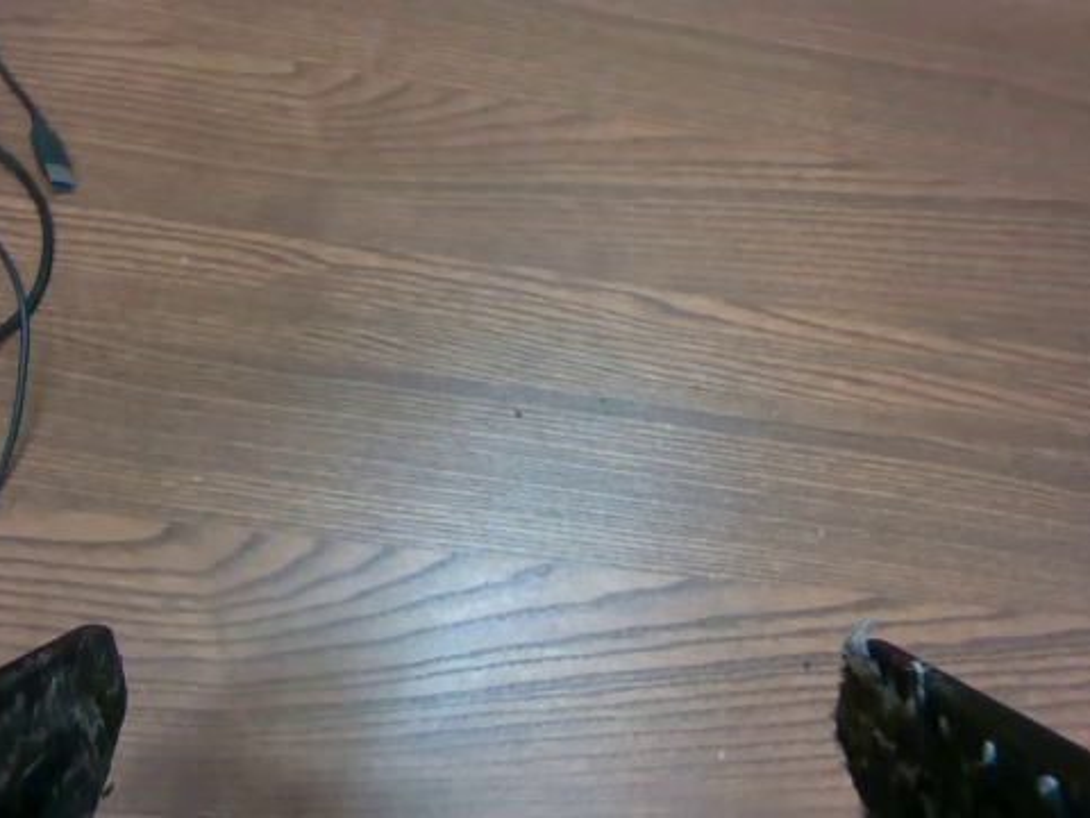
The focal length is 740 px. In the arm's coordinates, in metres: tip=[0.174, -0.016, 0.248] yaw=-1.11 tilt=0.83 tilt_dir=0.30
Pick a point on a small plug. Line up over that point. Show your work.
Small plug: at (51, 157)
Where the gripper would land: (390, 682)
Error right in the picture ≈ -0.194 m
Error up in the picture ≈ 0.259 m
Picture right, in the arm's axes = (cos(yaw), sin(yaw)) = (cos(-1.11), sin(-1.11)) = (0.445, -0.896)
Picture up, in the arm's axes = (-sin(yaw), cos(yaw)) = (0.896, 0.445)
Move = error right * picture right + error up * picture up = -0.194 * (0.445, -0.896) + 0.259 * (0.896, 0.445) = (0.146, 0.289) m
New position = tip + move = (0.174, -0.016) + (0.146, 0.289) = (0.320, 0.273) m
Length of the move = sqrt(0.146^2 + 0.289^2) = 0.324 m
Already lined up (within 0.02 m)? 0.324 >= 0.02, so no
